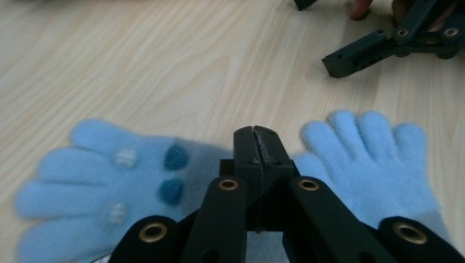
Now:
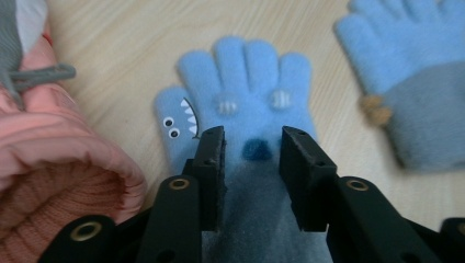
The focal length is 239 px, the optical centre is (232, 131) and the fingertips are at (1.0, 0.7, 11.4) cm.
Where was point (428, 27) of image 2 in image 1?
[384, 168]
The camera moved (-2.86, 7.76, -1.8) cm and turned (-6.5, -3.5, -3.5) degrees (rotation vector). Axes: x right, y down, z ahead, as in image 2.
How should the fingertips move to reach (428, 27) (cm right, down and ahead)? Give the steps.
In image 1: (384, 168)
Lens distortion: small
With the camera's turn undone = (384, 168) rotated by (6.5, 3.5, 3.5) degrees = (401, 151)
Shift in y = 151 - 27 = 124 px
Pixels from centre = 151 - 131 = 20 px
Depth = (focal length · move down - pixels from centre · move ahead) / shift = (239 · 7.76 - 20 · (-1.8)) / 124 = (1854.64 - (-36)) / 124 = 1890.64 / 124 = 15.2 cm
Right of the camera ≈ 12.6 cm
Down from the camera ≈ -6.7 cm
From the fingertips = (right, down, depth) - fingertips = (12.6, -6.7, 15.2) - (1.0, 0.7, 11.4) = (11.6, -7.4, 3.8) cm
Would the fingertips close on that exact spot? no
